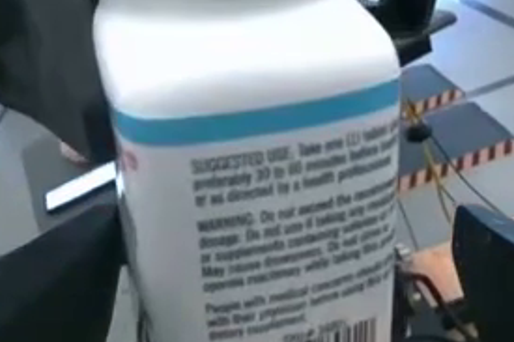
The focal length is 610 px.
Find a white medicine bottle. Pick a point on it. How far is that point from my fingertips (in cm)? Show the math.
Where the fingertips would meet: pixel (296, 226), depth ≈ 10.9 cm
White medicine bottle: pixel (247, 57), depth ≈ 7.8 cm
Ahead = object depth − fingertip depth = 7.8 − 10.9 = -3.1 cm
Right of the fingertips ≈ -0.9 cm
Down from the fingertips ≈ -2.7 cm
Total distance = √(ahead² + right² + down²) = √((-3.1)² + (-0.9)² + (-2.7)²) = 4.2 cm
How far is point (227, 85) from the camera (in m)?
0.077
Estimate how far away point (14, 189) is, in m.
3.496
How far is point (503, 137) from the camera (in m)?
2.426
